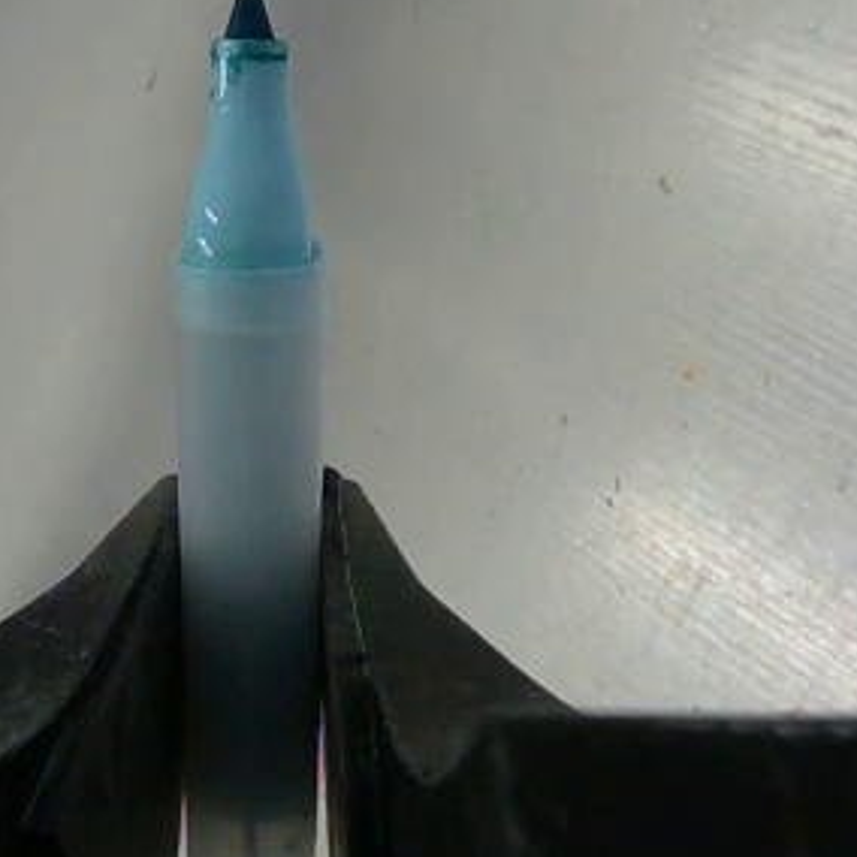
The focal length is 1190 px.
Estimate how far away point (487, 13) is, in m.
0.399
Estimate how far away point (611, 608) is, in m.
0.344
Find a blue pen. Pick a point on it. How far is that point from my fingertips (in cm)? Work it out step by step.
Where the fingertips would meet: pixel (258, 503), depth ≈ 14.9 cm
Blue pen: pixel (242, 318), depth ≈ 11.2 cm
Ahead = object depth - fingertip depth = 11.2 - 14.9 = -3.7 cm
Right of the fingertips ≈ 0.0 cm
Down from the fingertips ≈ -2.2 cm
Straight-line distance = √(ahead² + right² + down²) = √((-3.7)² + 0.0² + (-2.2)²) = 4.3 cm
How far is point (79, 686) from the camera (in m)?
0.082
